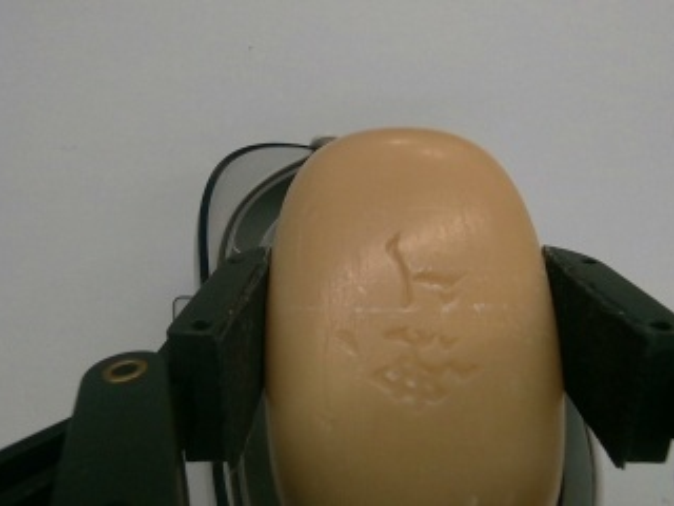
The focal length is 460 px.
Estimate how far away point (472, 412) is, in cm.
7.4
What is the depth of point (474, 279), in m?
0.081
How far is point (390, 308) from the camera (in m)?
0.078
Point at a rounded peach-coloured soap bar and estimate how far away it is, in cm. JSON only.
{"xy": [415, 382], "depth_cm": 7.4}
